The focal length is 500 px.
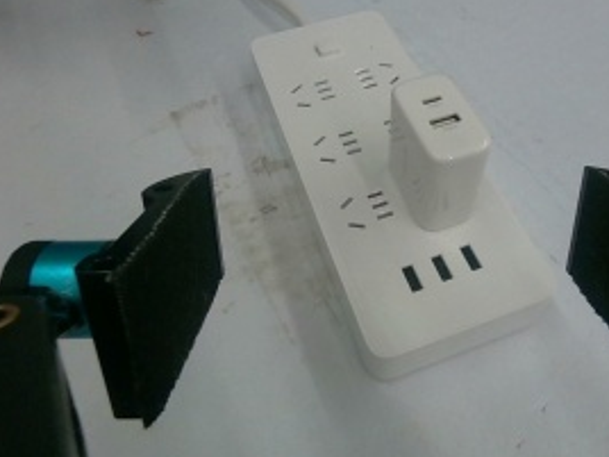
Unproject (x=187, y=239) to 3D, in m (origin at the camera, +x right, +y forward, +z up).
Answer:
(-0.022, 0.099, -0.002)

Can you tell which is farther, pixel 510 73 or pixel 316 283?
pixel 510 73

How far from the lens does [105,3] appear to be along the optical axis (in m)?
0.396

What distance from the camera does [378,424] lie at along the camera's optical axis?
0.669 feet

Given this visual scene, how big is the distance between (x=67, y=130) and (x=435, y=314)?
0.833 feet

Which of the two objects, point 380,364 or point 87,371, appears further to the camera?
point 87,371

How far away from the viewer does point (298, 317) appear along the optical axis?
0.769 feet

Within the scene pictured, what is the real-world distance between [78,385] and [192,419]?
5.6 cm

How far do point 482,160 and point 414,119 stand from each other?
31 millimetres

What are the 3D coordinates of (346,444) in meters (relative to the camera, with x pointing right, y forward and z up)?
(0.018, 0.201, -0.088)

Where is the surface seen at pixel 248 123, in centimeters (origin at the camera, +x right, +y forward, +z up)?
(-3.3, 30.8, 6.4)

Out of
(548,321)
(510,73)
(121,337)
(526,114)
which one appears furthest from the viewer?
(510,73)

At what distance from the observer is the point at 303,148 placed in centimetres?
25.3

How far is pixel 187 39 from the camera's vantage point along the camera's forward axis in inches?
14.19

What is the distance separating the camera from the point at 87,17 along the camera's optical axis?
1.274 feet

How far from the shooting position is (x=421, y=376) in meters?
0.212

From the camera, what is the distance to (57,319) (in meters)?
0.084

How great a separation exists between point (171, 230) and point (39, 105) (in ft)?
0.972

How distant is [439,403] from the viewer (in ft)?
0.673

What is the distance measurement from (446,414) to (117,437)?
139mm

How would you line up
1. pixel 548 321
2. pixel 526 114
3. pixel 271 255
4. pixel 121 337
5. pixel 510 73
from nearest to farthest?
pixel 121 337 → pixel 548 321 → pixel 271 255 → pixel 526 114 → pixel 510 73

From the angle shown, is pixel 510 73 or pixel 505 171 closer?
pixel 505 171

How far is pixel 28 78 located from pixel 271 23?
0.170 metres
